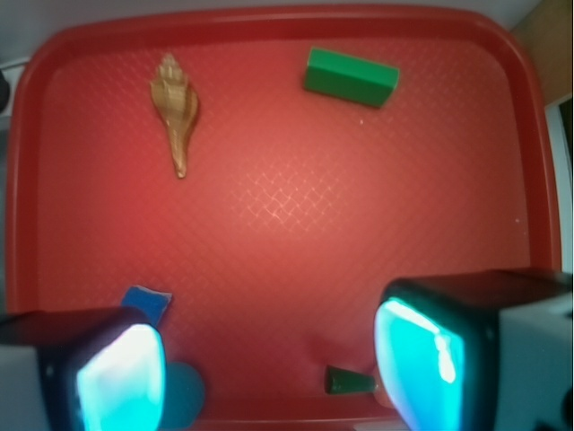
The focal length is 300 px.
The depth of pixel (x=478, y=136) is 21.2 cm.
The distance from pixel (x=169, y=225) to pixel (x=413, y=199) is 17.5 cm.
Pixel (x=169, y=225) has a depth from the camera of 21.1 cm.
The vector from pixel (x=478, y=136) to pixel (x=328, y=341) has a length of 18.7 cm.
